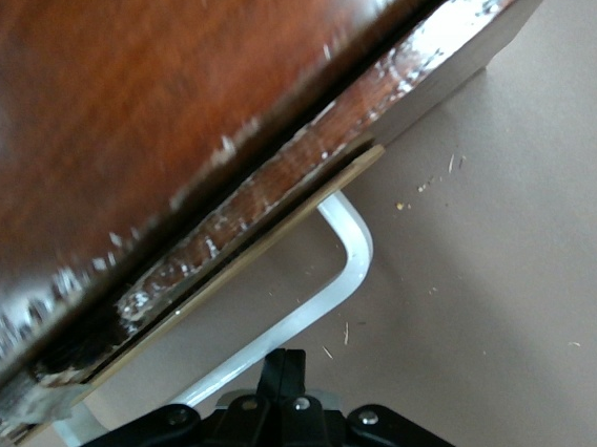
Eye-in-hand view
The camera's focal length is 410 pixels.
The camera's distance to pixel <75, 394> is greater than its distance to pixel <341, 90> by 2.5 inches.
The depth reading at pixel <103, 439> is 4.1 inches.
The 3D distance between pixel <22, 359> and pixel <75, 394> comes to 1.5 inches.
